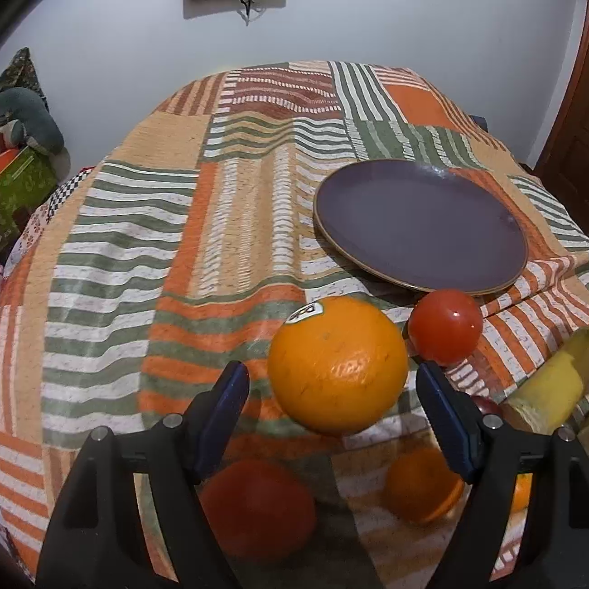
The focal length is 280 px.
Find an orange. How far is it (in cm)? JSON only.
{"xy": [336, 359], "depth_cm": 11.1}
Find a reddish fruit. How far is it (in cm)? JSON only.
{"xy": [445, 321], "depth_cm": 14.2}
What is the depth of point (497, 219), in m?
0.24
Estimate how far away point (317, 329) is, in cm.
11.9
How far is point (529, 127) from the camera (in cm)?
139.7
